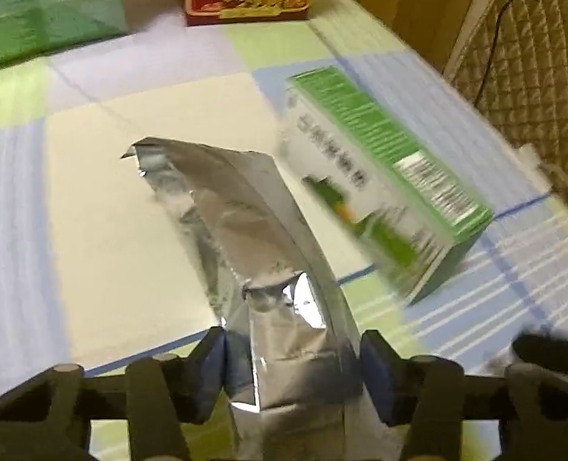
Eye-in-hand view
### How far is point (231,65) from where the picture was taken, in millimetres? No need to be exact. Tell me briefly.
I'd say 308mm.

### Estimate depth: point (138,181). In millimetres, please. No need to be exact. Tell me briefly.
Around 234mm.

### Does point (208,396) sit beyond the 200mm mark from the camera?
no

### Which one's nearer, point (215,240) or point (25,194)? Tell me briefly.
Looks like point (215,240).

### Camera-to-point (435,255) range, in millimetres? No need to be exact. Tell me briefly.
Depth: 177mm.

